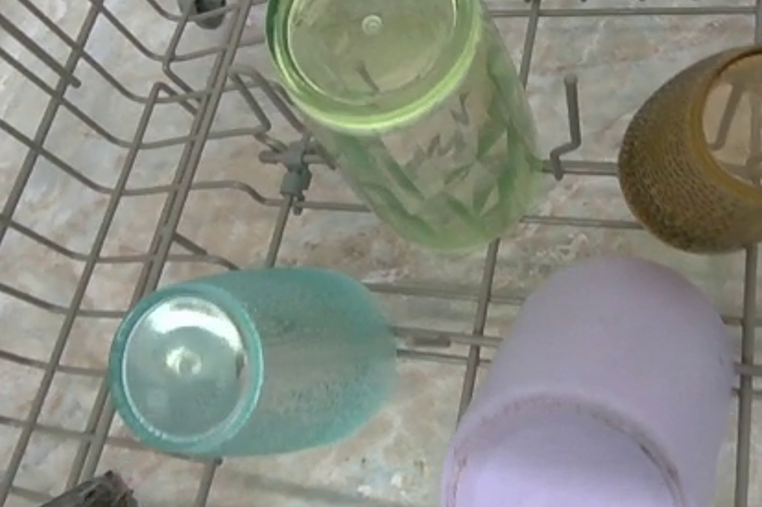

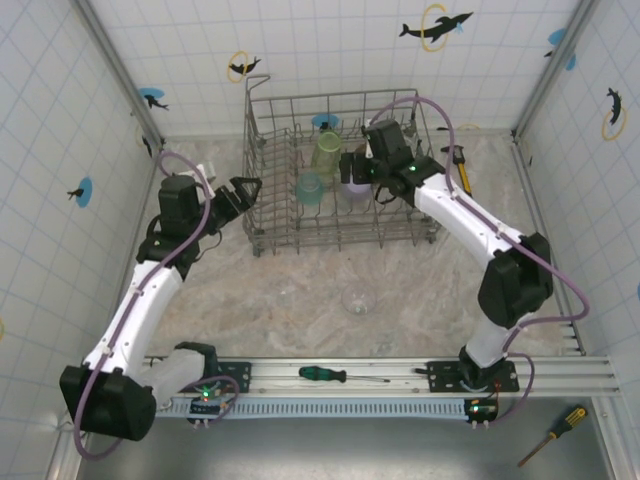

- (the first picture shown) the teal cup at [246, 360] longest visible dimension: 4 in
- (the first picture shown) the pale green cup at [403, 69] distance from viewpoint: 8 in
